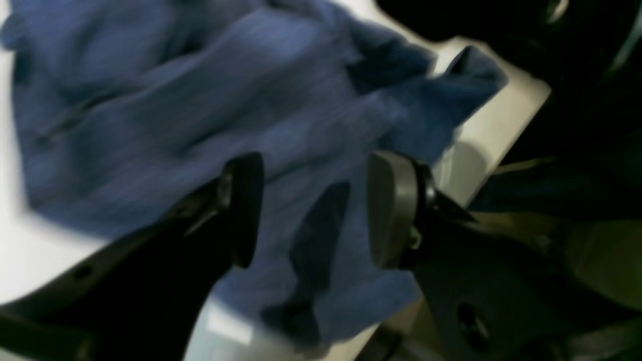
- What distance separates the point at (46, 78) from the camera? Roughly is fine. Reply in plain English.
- Along the camera's viewing axis, the point at (46, 78) is 0.15 metres out.
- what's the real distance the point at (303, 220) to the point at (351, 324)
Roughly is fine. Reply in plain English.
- Between the point at (303, 220) and the point at (351, 324), the distance is 0.09 metres.
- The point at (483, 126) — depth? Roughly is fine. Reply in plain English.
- Relative to the camera, the point at (483, 126) sits at a depth of 0.32 metres.
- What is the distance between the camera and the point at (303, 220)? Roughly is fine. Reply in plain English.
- The camera sees the point at (303, 220) at a depth of 0.20 metres.
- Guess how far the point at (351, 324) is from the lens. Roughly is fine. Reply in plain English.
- In this image, the depth of the point at (351, 324) is roughly 0.20 metres.
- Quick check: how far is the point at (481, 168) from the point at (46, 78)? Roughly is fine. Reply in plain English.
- The distance separating the point at (481, 168) and the point at (46, 78) is roughly 0.38 metres.
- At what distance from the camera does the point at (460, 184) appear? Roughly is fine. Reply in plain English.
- The point at (460, 184) is at a depth of 0.30 metres.
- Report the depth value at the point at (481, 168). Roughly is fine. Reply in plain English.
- The point at (481, 168) sits 0.32 metres from the camera.
